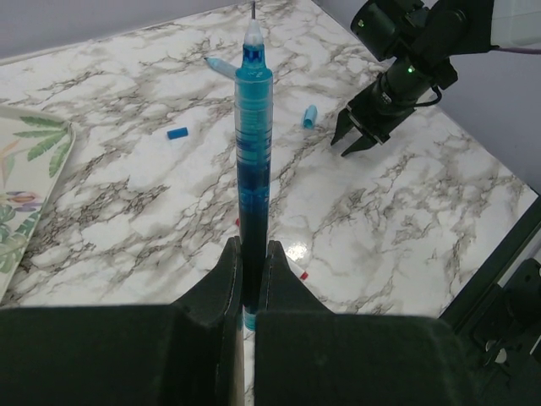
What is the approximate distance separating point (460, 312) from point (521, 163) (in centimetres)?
38.4

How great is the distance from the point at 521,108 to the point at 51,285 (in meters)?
0.814

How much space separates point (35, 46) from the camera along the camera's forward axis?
0.542 m

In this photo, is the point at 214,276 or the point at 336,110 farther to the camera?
the point at 336,110

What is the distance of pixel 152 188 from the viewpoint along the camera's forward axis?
0.465 meters

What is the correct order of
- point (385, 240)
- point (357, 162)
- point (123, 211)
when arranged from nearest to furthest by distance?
point (123, 211), point (385, 240), point (357, 162)

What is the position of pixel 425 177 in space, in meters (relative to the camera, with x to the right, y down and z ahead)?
(0.271, -0.053, 0.584)

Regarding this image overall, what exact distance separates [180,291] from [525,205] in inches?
24.37

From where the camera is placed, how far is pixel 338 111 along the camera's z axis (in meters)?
0.620

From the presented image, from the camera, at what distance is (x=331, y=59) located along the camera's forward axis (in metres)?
0.694

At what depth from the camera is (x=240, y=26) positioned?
0.685 m

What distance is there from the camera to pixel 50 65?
535mm

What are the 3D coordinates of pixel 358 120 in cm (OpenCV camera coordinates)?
(12.6, -12.6, 48.3)

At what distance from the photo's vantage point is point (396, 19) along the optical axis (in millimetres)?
386

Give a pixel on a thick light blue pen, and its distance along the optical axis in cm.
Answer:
[252,143], 8.8 cm

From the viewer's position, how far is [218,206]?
472mm

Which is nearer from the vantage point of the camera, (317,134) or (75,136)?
(75,136)

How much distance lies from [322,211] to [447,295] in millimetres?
219
